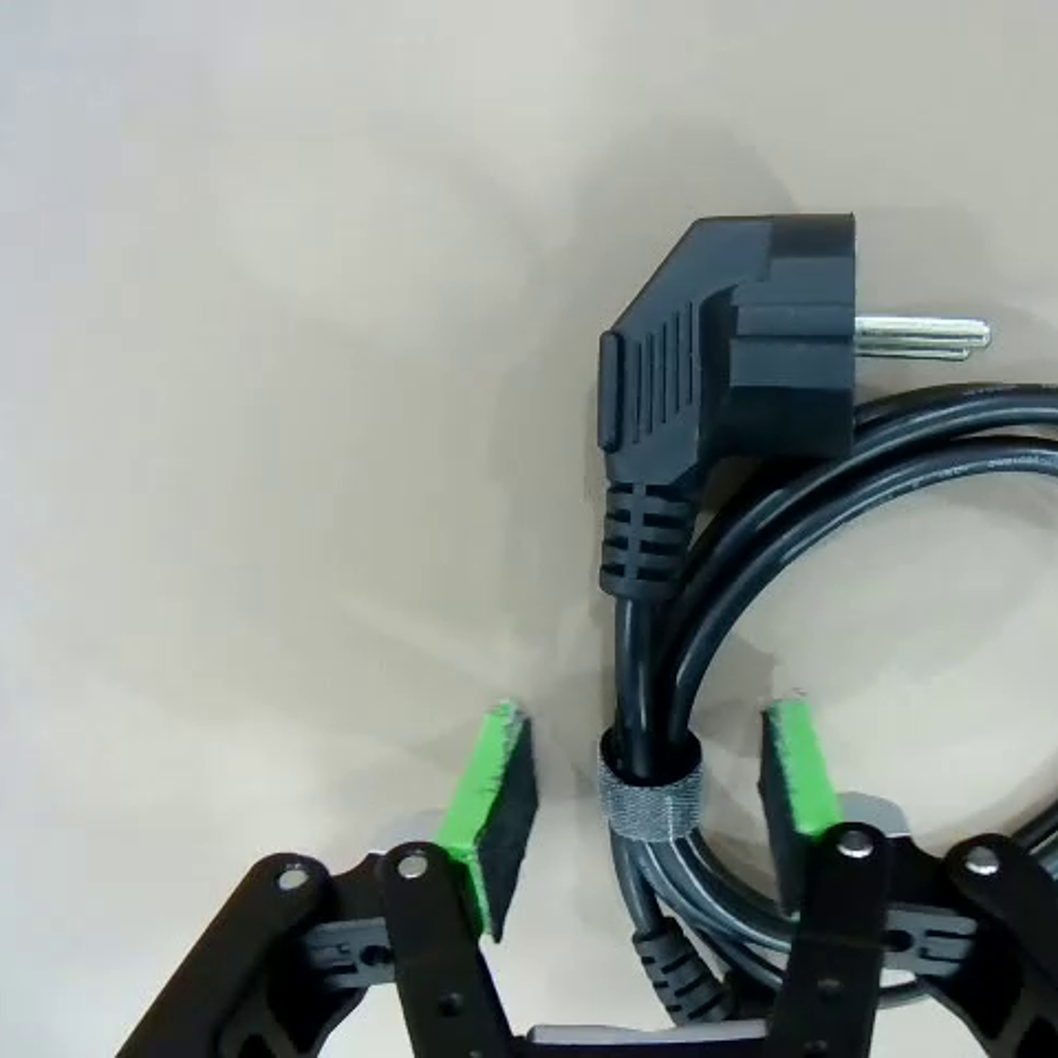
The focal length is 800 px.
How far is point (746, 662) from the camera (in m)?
0.151
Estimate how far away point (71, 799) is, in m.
0.141
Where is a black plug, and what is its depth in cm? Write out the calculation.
Location: (730, 358)
Edges: (651, 278), (794, 457)
Size in pixels = sqrt((794 - 651)^2 + (457 - 278)^2) = 229 px
Actual size ≈ 3.3 cm
Distance from the camera = focal length * actual size / size in pixels = 800 * 3.3 / 229 = 11.5 cm
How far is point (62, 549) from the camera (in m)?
0.124
